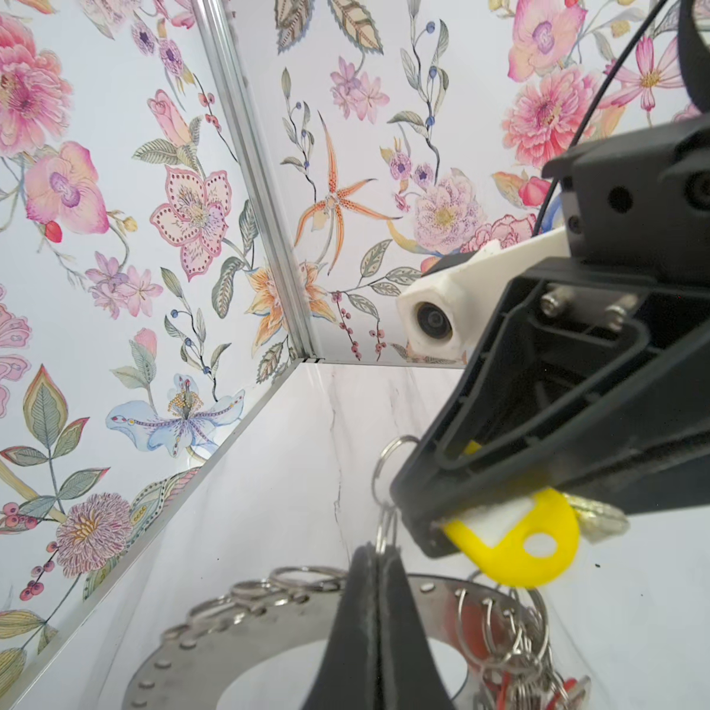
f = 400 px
At full length, the yellow tag at 491,533 measures close to 2.2 cm.
